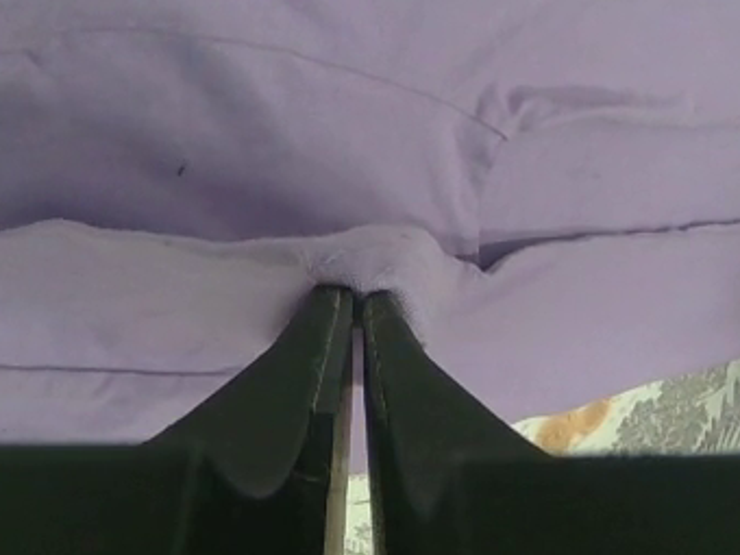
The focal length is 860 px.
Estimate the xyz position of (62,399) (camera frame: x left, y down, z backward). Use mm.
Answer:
(82, 32, -229)

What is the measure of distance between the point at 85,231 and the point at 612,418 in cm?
41.9

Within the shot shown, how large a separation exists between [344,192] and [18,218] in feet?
0.40

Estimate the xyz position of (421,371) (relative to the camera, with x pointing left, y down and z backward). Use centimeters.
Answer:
(-0.6, 1.1, -10.1)

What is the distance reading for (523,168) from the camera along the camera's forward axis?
39.7 centimetres

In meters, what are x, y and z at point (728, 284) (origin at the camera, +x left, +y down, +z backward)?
(-0.251, 0.004, -0.604)

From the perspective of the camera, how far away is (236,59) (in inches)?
10.60

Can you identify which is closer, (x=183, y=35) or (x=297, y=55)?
(x=183, y=35)

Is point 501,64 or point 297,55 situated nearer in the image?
point 297,55

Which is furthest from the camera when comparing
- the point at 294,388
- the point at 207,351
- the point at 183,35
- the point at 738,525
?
the point at 183,35

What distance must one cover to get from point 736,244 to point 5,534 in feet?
2.02

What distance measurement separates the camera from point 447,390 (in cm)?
9.5

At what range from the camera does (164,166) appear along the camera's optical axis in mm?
269

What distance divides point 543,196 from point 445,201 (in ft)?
0.25

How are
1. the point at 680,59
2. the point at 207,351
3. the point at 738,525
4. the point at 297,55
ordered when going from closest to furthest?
the point at 738,525 < the point at 207,351 < the point at 297,55 < the point at 680,59

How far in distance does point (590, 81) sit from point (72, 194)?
25.2cm

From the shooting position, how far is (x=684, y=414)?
648 mm

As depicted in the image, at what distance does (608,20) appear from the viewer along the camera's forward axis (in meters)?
0.39

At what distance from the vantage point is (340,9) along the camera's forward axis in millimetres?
288

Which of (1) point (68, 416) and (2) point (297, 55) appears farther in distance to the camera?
(2) point (297, 55)

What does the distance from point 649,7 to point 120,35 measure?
26.9cm

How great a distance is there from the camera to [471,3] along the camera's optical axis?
328 mm

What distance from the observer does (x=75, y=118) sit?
0.792 feet
